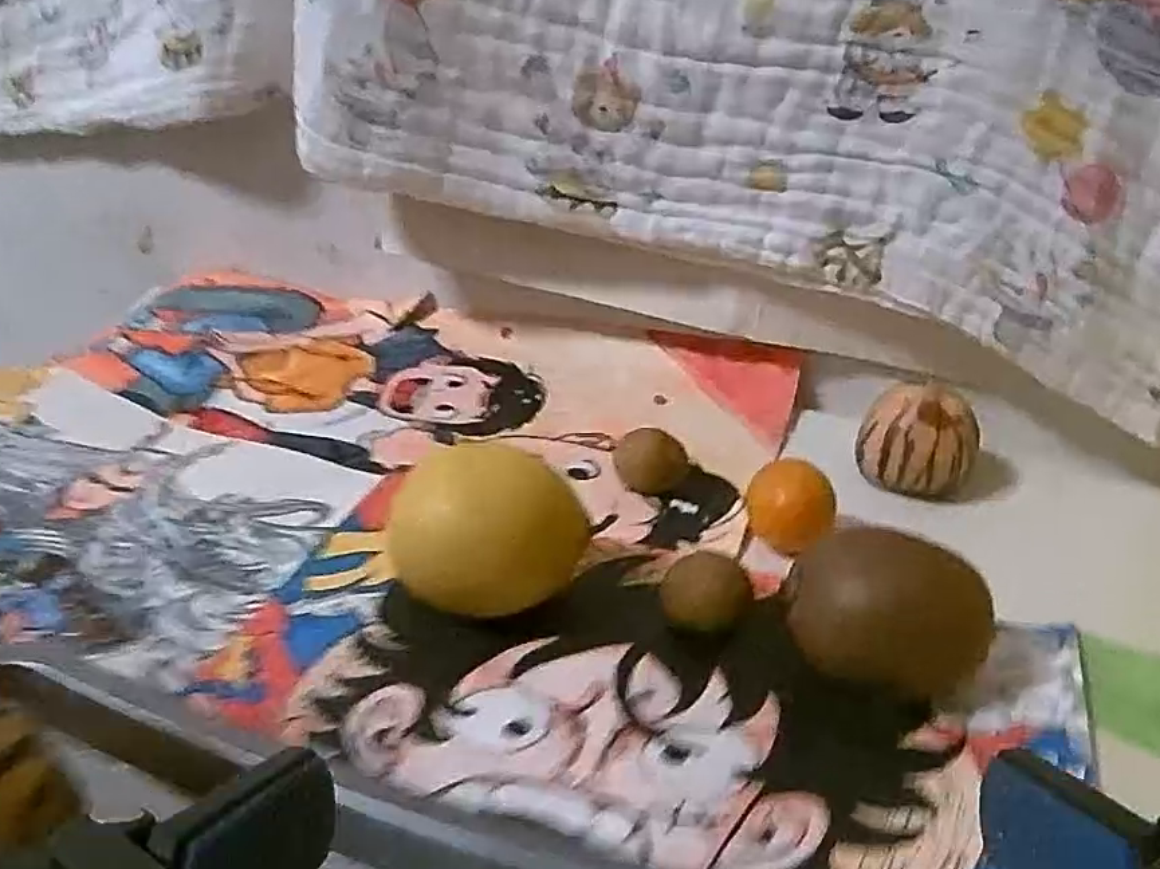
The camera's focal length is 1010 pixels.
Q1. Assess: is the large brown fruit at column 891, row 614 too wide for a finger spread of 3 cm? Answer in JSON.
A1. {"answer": true}

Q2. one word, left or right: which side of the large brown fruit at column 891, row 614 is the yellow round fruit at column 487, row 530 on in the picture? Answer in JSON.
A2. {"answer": "left"}

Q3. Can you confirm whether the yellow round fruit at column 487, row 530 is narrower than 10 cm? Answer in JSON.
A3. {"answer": true}

